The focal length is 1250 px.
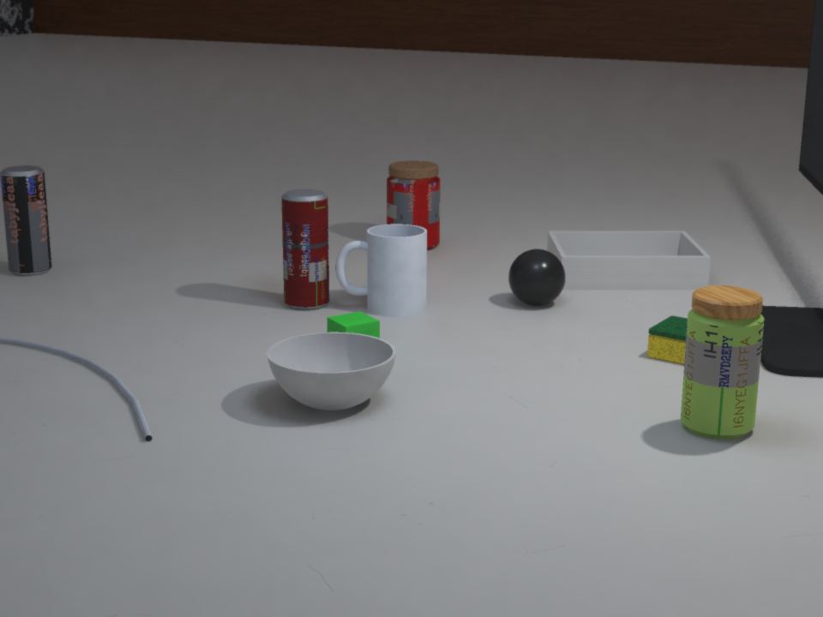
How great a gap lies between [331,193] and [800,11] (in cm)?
258.5

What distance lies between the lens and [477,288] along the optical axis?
154.8 centimetres

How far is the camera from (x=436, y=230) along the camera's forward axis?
1729mm

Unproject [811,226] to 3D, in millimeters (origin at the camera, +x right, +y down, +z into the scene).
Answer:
(602, -123, 1887)

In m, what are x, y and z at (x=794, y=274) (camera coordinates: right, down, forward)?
(0.494, -0.044, 1.618)

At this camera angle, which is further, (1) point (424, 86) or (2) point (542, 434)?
(1) point (424, 86)

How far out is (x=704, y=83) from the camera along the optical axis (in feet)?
12.203

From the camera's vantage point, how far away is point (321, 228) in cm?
142.9

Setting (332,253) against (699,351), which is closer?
(699,351)

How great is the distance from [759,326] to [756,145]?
165.7 cm

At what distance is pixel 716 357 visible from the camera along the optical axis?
3.484ft

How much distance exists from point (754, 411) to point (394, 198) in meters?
0.736

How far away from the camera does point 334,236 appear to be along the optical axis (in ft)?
5.948

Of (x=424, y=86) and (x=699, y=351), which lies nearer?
(x=699, y=351)

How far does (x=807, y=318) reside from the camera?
1.399 meters

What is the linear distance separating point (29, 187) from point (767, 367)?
0.910 m

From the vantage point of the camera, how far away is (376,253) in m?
1.417
